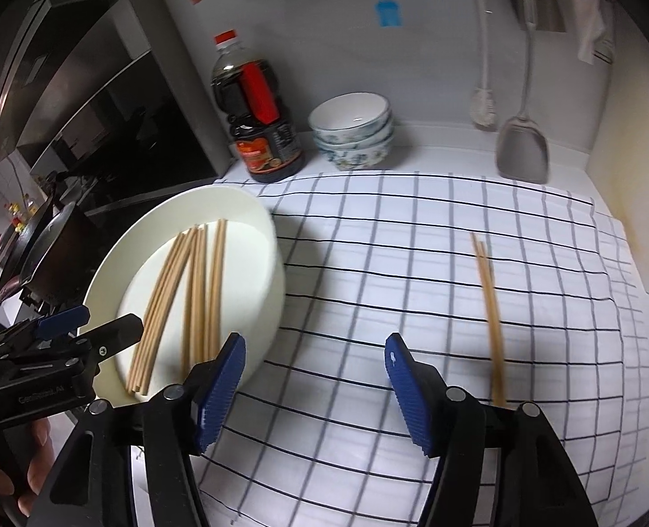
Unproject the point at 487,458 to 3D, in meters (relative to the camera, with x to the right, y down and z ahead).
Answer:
(0.140, 0.161, 0.155)

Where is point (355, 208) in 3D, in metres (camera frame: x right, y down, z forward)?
(0.040, -0.072, 0.350)

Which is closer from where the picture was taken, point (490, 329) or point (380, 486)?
point (380, 486)

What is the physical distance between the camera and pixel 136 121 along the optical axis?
1.245 ft

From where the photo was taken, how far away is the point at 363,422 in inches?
8.02

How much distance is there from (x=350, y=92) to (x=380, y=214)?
0.733ft

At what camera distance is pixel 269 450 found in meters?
0.198

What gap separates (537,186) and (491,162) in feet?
0.357

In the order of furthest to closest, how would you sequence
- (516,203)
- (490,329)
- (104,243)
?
(104,243), (516,203), (490,329)

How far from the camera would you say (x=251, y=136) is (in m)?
0.365

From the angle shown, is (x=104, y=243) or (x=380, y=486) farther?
(x=104, y=243)

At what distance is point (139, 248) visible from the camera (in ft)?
1.123

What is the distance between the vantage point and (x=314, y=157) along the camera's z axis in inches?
18.02

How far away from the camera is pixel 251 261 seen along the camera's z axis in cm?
30.6

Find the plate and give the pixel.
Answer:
[264,239]

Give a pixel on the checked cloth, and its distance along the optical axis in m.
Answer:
[402,284], 0.277 m

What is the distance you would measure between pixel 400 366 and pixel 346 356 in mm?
154

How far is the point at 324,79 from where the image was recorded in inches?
14.67

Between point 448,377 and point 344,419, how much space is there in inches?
3.89
